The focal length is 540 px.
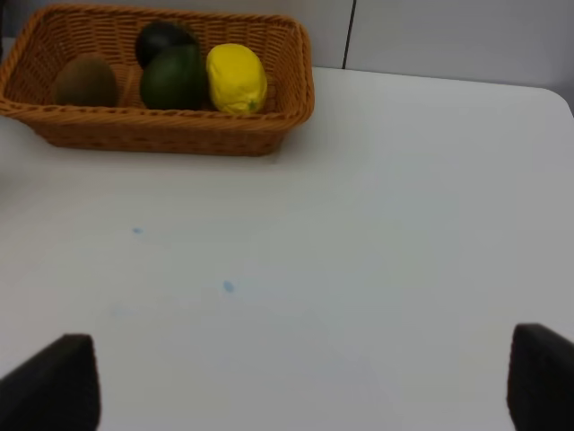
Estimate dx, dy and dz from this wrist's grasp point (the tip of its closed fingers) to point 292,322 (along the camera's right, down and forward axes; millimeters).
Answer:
(1, 52, 313)

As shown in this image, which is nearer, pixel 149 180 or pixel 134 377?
pixel 134 377

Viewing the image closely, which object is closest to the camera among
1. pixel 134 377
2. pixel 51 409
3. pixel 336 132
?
pixel 51 409

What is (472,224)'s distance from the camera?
1.711 ft

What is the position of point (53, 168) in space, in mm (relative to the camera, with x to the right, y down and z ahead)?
(-227, -50, 534)

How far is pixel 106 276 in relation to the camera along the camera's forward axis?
17.76 inches

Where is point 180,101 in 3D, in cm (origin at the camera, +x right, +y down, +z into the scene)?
(-10.3, -11.6, 53.3)

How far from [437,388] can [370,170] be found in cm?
24.1

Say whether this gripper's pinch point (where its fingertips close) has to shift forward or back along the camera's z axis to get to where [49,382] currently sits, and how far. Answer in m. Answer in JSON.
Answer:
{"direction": "back", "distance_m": 0.022}

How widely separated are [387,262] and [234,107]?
0.219 metres

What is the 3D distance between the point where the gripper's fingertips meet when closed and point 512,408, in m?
0.046

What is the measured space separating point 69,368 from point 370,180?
0.473m

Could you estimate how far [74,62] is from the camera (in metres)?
0.554

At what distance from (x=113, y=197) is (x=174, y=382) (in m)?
0.202

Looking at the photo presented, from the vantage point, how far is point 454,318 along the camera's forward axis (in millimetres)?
446

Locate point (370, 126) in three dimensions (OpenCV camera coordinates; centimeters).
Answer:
(9.8, -10.7, 61.8)

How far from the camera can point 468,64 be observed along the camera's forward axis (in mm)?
679

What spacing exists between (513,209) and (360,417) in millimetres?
275

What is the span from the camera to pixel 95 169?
0.538m

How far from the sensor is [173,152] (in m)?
0.558

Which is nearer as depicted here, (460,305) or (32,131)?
(460,305)

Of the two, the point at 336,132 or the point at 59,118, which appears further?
the point at 336,132

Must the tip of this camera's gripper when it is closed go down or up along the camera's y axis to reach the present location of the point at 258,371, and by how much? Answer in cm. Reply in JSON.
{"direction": "down", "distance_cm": 8.2}

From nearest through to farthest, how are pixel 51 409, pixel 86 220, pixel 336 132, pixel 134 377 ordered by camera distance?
pixel 51 409 → pixel 134 377 → pixel 86 220 → pixel 336 132

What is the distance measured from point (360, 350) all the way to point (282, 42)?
0.383 meters

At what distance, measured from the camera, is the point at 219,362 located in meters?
0.405

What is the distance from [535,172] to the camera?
22.85 inches
